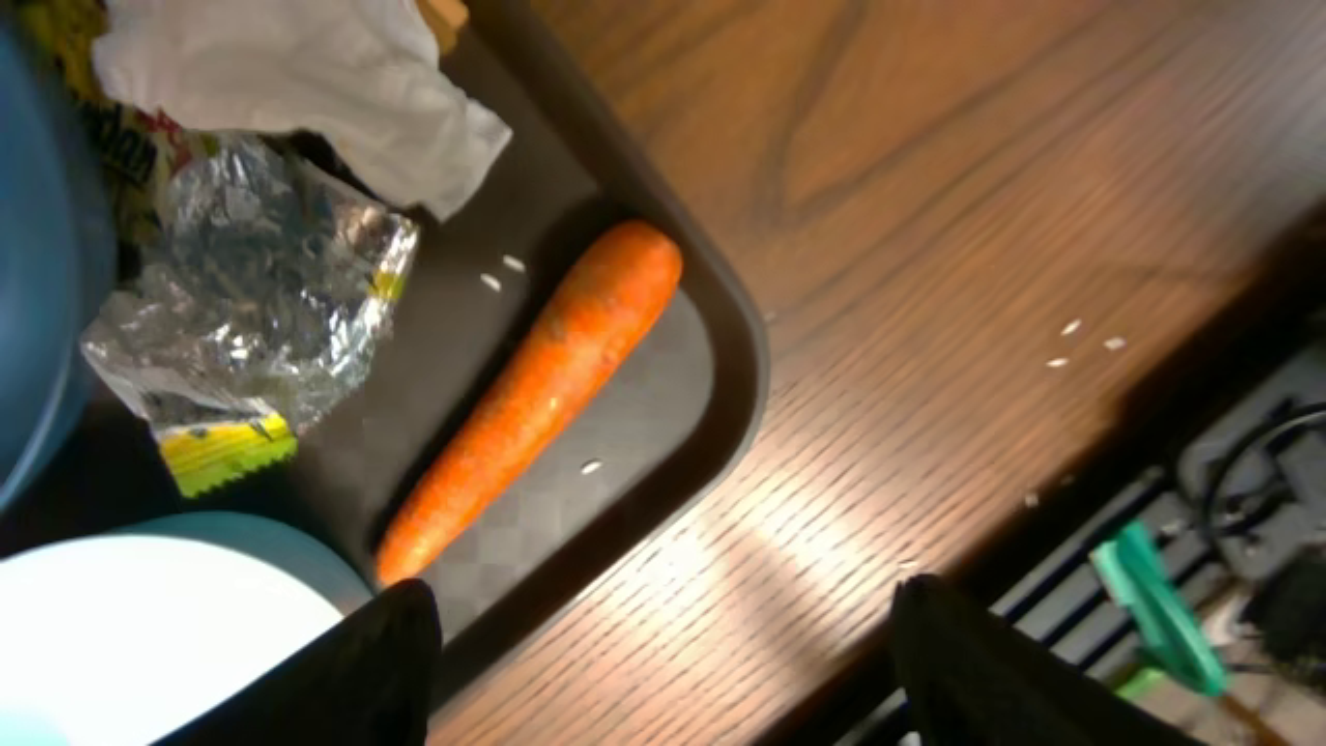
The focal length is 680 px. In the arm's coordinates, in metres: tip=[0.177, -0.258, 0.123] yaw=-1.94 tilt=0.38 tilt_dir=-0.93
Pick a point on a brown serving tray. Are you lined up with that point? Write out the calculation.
Brown serving tray: pixel (666, 427)
Where the gripper would land: (584, 423)
Gap right in the image ≈ 0.028 m
Gap up in the image ≈ -0.002 m
Image right, in the arm's axes = (cos(yaw), sin(yaw)) = (cos(-1.94), sin(-1.94)) = (-0.361, -0.933)
Image up, in the arm's axes = (-sin(yaw), cos(yaw)) = (0.933, -0.361)
Move = gap right * image right + gap up * image up = 0.028 * (-0.361, -0.933) + (-0.002) * (0.933, -0.361) = (-0.012, -0.025) m
Target = tip + move = (0.177, -0.258) + (-0.012, -0.025) = (0.165, -0.283) m
Length of the move = sqrt((-0.012)^2 + (-0.025)^2) = 0.028 m
Lined up (within 0.02 m)? 0.028 >= 0.02, so no
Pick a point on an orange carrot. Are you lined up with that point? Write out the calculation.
Orange carrot: pixel (618, 287)
Where the gripper would land: (584, 423)
Gap right in the image ≈ 0.008 m
Gap up in the image ≈ 0.045 m
Image right, in the arm's axes = (cos(yaw), sin(yaw)) = (cos(-1.94), sin(-1.94)) = (-0.361, -0.933)
Image up, in the arm's axes = (-sin(yaw), cos(yaw)) = (0.933, -0.361)
Move = gap right * image right + gap up * image up = 0.008 * (-0.361, -0.933) + 0.045 * (0.933, -0.361) = (0.039, -0.024) m
Target = tip + move = (0.177, -0.258) + (0.039, -0.024) = (0.216, -0.282) m
Length of the move = sqrt(0.039^2 + (-0.024)^2) = 0.046 m
Lined up (within 0.02 m)? 0.046 >= 0.02, so no
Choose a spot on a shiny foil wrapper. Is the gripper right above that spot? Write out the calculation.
Shiny foil wrapper: pixel (245, 324)
Where the gripper would land: (584, 423)
Gap right in the image ≈ -0.089 m
Gap up in the image ≈ 0.034 m
Image right, in the arm's axes = (cos(yaw), sin(yaw)) = (cos(-1.94), sin(-1.94)) = (-0.361, -0.933)
Image up, in the arm's axes = (-sin(yaw), cos(yaw)) = (0.933, -0.361)
Move = gap right * image right + gap up * image up = -0.089 * (-0.361, -0.933) + 0.034 * (0.933, -0.361) = (0.064, 0.071) m
Target = tip + move = (0.177, -0.258) + (0.064, 0.071) = (0.241, -0.187) m
Length of the move = sqrt(0.064^2 + 0.071^2) = 0.096 m
Lined up (within 0.02 m)? 0.096 >= 0.02, so no
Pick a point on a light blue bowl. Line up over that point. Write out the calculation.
Light blue bowl: pixel (56, 235)
Where the gripper would land: (584, 423)
Gap right in the image ≈ -0.118 m
Gap up in the image ≈ 0.055 m
Image right, in the arm's axes = (cos(yaw), sin(yaw)) = (cos(-1.94), sin(-1.94)) = (-0.361, -0.933)
Image up, in the arm's axes = (-sin(yaw), cos(yaw)) = (0.933, -0.361)
Move = gap right * image right + gap up * image up = -0.118 * (-0.361, -0.933) + 0.055 * (0.933, -0.361) = (0.094, 0.090) m
Target = tip + move = (0.177, -0.258) + (0.094, 0.090) = (0.271, -0.168) m
Length of the move = sqrt(0.094^2 + 0.090^2) = 0.130 m
Lined up before moving (within 0.02 m)? 0.130 >= 0.02, so no
